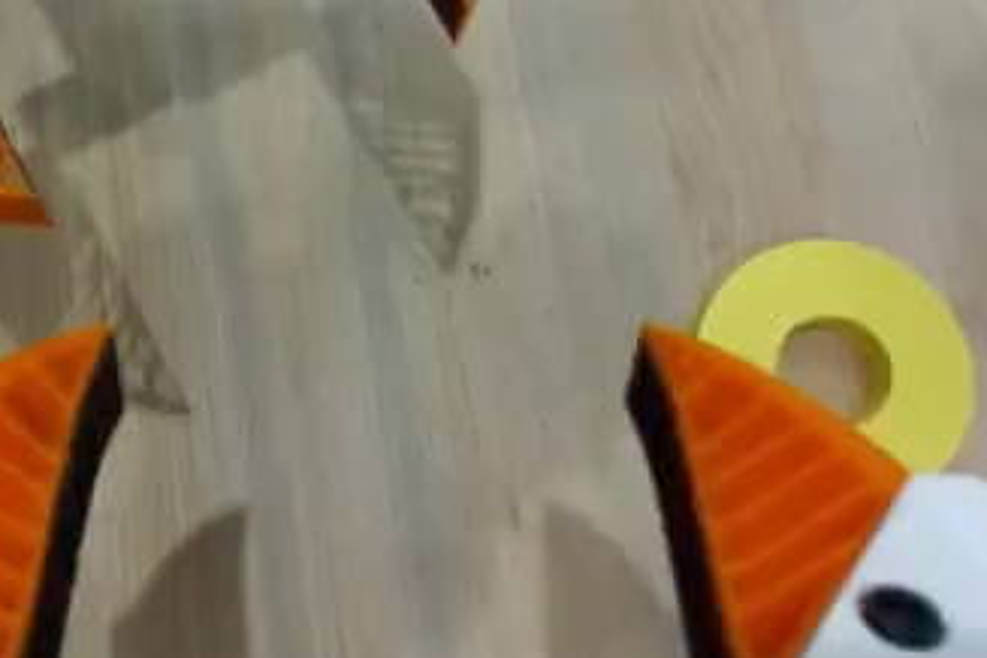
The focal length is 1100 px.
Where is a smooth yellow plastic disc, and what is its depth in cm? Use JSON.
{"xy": [807, 285], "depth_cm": 36.4}
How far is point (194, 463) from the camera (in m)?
0.372
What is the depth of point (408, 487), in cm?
36.7
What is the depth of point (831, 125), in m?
0.393
